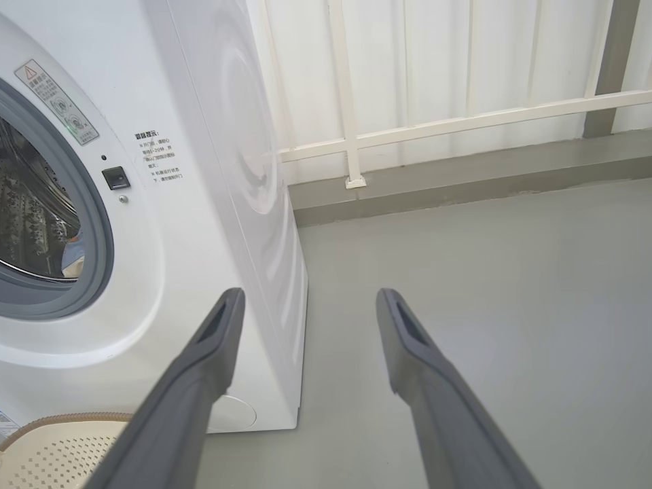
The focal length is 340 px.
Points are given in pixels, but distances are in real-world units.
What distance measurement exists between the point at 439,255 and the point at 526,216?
12.17 inches

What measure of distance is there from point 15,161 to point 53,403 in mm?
443

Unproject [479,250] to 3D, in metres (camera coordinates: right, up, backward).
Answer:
(0.399, -0.015, -0.899)

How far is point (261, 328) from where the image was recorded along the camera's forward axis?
1.314 feet

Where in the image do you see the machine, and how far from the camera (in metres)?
(192, 136), 0.284 metres

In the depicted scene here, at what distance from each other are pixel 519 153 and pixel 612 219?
15.22 inches

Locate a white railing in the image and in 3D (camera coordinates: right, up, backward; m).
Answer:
[473, 119], at (0.451, 0.384, -1.048)

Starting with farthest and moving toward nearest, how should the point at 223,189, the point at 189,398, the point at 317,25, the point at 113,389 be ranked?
the point at 317,25
the point at 113,389
the point at 223,189
the point at 189,398

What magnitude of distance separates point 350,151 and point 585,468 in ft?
2.915

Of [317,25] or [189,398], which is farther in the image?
[317,25]

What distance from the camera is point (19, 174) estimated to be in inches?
22.43

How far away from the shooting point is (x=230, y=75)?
38.9 cm

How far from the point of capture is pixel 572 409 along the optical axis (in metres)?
0.504

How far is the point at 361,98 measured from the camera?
1021mm

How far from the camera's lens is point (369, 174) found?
1227 millimetres

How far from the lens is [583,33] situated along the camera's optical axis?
0.963 metres

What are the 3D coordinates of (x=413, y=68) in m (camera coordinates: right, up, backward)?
(0.255, 0.516, -0.990)

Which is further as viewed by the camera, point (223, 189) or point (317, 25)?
point (317, 25)

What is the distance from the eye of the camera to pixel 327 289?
846 millimetres
